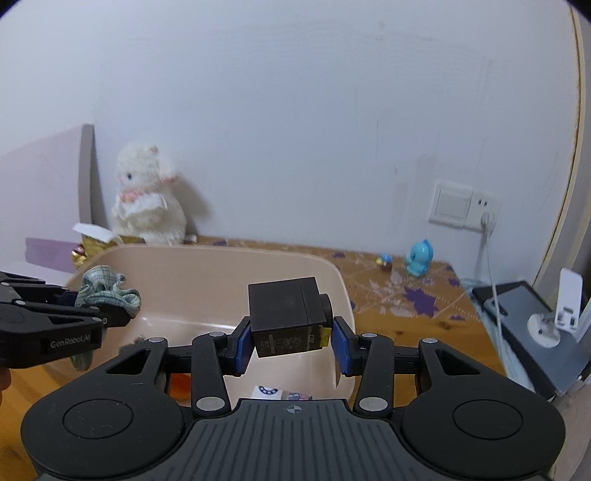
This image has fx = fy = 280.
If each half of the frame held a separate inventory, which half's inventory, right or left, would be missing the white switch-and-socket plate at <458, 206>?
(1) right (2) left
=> (2) left
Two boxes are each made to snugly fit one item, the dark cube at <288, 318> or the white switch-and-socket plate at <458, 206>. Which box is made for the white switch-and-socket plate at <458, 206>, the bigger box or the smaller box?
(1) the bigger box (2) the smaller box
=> (1) the bigger box
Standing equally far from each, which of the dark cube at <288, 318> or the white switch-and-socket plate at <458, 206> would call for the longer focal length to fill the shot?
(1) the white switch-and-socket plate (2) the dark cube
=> (2) the dark cube
